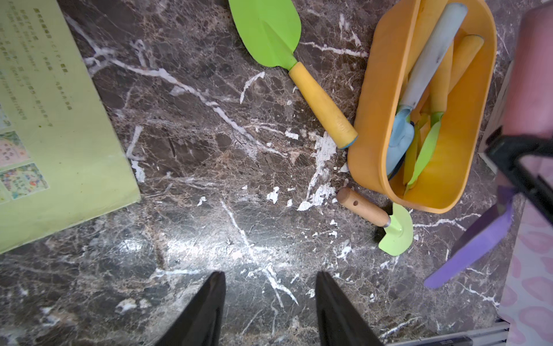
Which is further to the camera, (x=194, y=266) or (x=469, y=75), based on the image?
(x=469, y=75)

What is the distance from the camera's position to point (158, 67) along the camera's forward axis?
174 millimetres

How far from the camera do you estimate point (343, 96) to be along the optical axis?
0.25m

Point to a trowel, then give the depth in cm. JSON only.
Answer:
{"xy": [363, 209], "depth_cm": 25.4}

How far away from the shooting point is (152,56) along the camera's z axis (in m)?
0.17

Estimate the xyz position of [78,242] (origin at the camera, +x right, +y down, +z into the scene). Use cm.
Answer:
(-16.4, 5.7, 16.5)

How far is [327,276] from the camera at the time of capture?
0.294 feet

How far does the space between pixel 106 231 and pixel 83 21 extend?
6.41 inches

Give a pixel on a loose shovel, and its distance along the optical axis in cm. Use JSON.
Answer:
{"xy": [287, 59], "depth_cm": 21.0}

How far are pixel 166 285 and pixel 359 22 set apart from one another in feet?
1.20

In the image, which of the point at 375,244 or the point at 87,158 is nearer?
the point at 87,158

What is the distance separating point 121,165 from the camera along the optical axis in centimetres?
16.9

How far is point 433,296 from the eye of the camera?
37.7 cm

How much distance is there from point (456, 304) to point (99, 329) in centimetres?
61.6

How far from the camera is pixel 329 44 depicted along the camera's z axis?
237 mm

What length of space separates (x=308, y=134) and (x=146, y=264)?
21.5 cm

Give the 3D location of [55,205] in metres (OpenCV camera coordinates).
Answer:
(-0.170, 0.025, 0.153)

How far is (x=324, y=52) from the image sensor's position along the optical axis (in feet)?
0.77

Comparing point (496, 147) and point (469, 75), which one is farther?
point (469, 75)
